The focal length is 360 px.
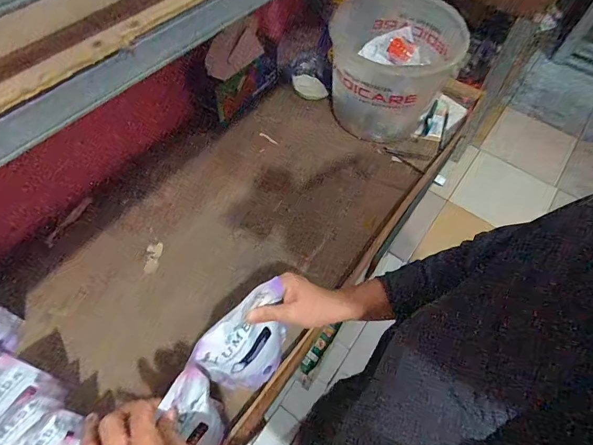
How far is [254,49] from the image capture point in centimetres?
80.2

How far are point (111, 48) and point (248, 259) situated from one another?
0.453 metres

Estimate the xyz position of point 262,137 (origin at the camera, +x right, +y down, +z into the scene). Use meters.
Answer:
(-0.077, -0.192, 0.797)

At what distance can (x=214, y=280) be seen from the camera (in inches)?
25.53

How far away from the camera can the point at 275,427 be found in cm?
118.8

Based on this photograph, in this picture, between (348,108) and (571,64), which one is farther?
(571,64)

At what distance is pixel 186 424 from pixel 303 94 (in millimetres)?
717

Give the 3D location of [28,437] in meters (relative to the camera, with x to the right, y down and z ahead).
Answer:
(-0.295, 0.236, 0.405)

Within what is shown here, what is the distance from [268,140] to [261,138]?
0.053 feet

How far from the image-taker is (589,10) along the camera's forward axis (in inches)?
74.65

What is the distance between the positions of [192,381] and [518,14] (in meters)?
1.663

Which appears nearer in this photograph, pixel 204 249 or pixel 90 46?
pixel 90 46

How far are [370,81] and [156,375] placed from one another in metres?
0.612

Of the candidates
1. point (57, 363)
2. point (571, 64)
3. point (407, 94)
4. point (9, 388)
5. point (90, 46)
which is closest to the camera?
point (90, 46)

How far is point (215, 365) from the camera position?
1.396ft

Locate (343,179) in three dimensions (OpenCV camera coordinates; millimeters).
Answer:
(101, -94, 768)

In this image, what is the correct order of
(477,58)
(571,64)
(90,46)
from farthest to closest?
(571,64)
(477,58)
(90,46)

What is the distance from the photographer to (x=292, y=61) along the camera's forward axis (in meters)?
0.853

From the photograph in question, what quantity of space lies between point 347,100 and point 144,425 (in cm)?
62.5

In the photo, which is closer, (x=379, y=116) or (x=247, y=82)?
(x=379, y=116)

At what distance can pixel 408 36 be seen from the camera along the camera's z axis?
2.521 feet

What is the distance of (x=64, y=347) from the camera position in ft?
1.841

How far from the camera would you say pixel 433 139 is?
813mm
